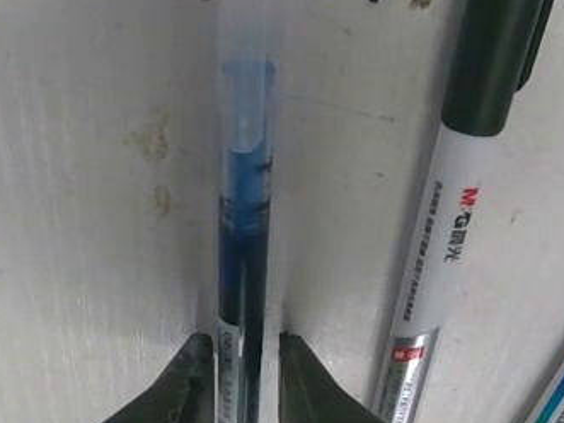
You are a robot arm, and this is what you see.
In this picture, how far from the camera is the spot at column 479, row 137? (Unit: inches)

4.4

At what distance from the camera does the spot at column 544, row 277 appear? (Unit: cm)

13.7

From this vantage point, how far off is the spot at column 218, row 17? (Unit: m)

0.115

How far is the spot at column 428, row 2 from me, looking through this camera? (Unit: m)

0.113

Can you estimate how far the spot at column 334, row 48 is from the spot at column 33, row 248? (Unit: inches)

2.9

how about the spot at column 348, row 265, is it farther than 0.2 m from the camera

No.

